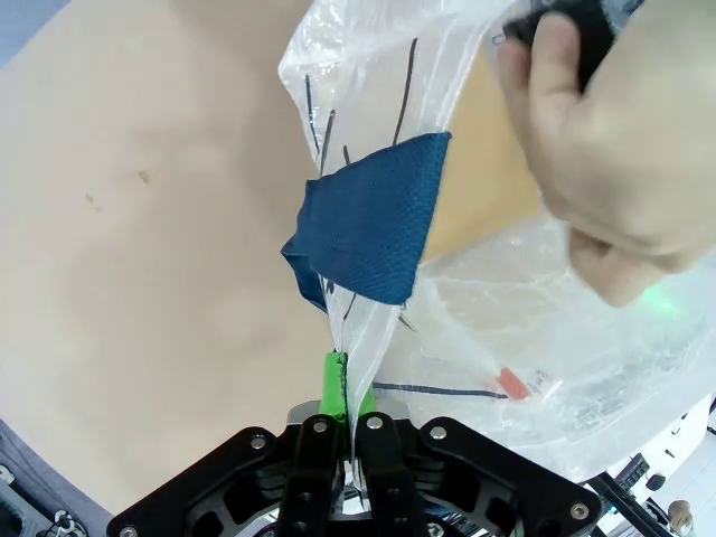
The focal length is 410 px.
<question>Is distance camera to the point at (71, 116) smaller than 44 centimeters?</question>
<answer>yep</answer>
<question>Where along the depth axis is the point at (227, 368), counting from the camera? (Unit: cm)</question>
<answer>39.5 centimeters</answer>
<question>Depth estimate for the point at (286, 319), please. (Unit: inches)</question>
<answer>15.4 inches</answer>
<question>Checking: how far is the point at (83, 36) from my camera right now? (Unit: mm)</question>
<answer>258 millimeters</answer>
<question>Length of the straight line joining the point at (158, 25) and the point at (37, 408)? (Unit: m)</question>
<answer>0.440 meters</answer>
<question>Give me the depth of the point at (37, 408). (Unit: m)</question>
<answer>0.359 meters</answer>
